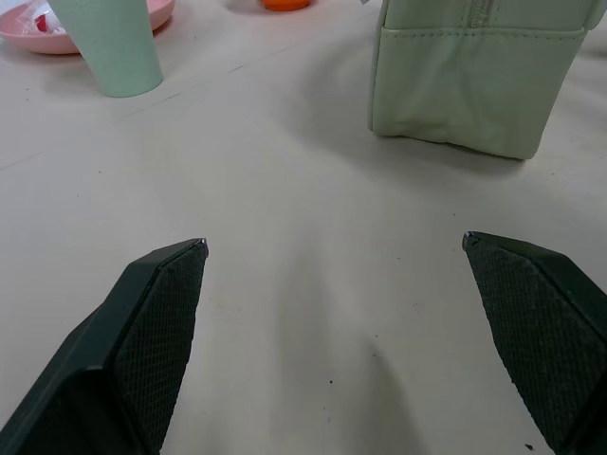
Given the surface at (395, 290) and the surface at (537, 302), return the one closer to the camera.

the surface at (537, 302)

Depth estimate for the surface at (264, 396), please.

12.9 centimeters

need distance the surface at (395, 290) to the surface at (161, 312)

10.7 centimeters

So how far away from us is the surface at (34, 17) in this picture?

40.5 centimeters

